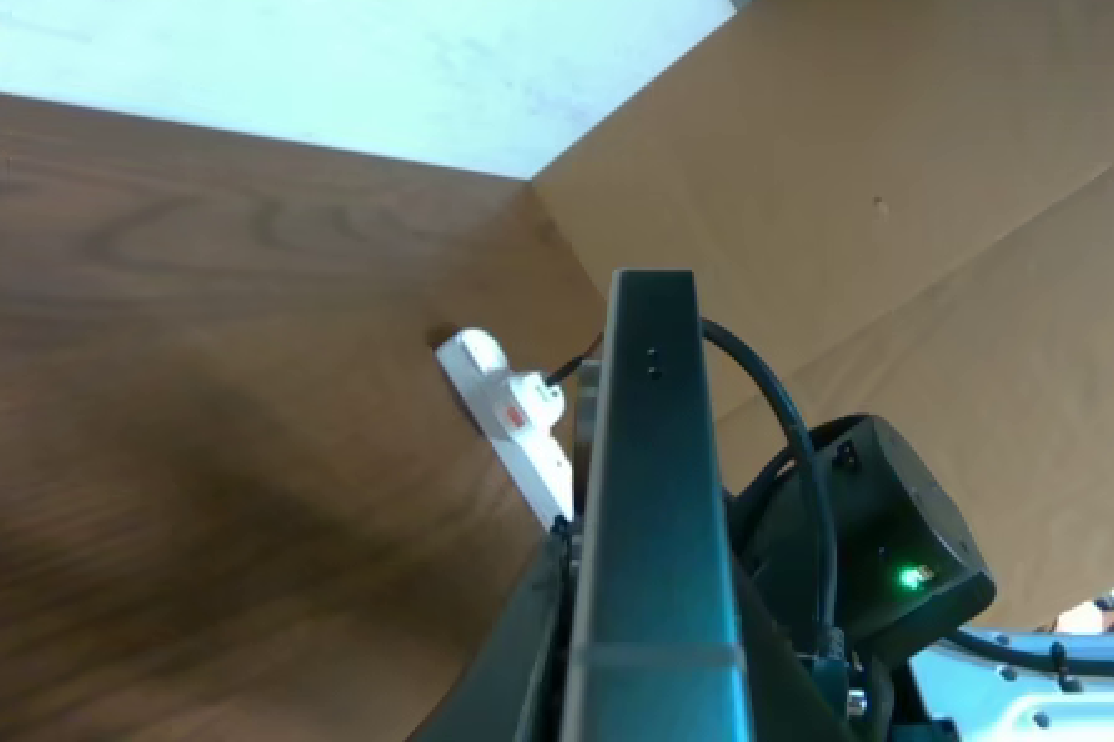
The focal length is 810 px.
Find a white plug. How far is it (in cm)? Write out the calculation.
Pixel: (515, 405)
Opposite edges: (491, 440), (562, 395)
Span in the image = sqrt((562 - 491)^2 + (440 - 395)^2) = 84 px
Physical span ≈ 6.9 cm
Distance from the camera = focal length * physical span / span in the image = 810 * 6.9 / 84 = 66.5 cm
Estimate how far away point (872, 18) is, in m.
0.970
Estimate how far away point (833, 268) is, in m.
0.987
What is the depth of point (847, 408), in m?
0.981
